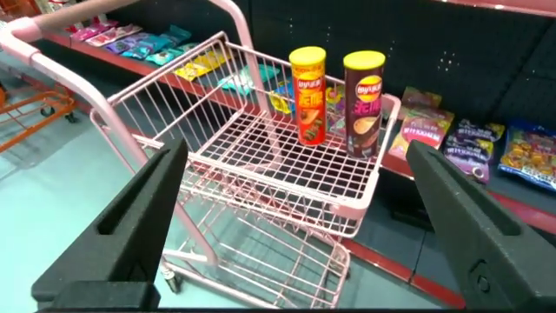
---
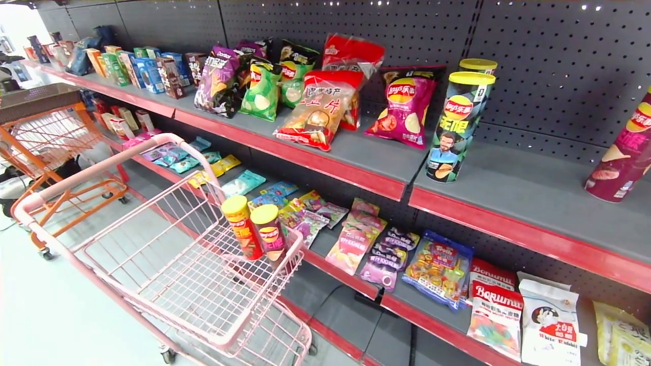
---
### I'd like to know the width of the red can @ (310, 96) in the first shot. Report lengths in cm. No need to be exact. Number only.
6

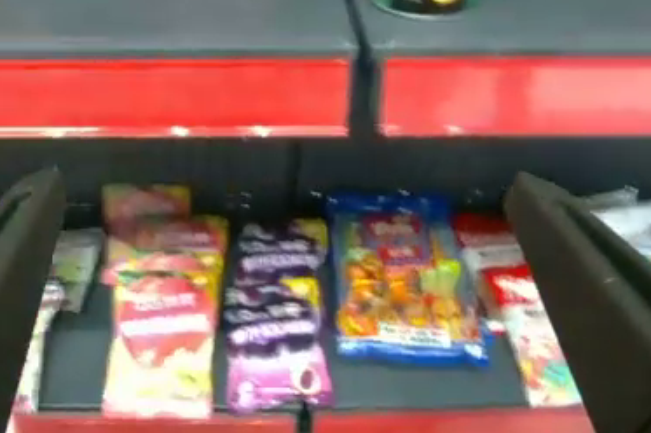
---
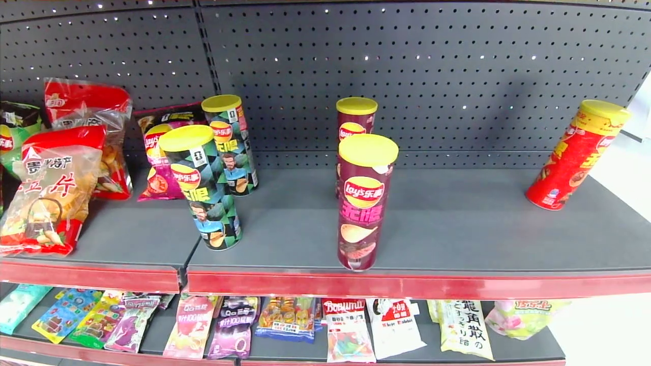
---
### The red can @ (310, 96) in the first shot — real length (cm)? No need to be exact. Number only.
21

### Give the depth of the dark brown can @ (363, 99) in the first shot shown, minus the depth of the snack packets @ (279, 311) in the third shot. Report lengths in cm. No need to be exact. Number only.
-15

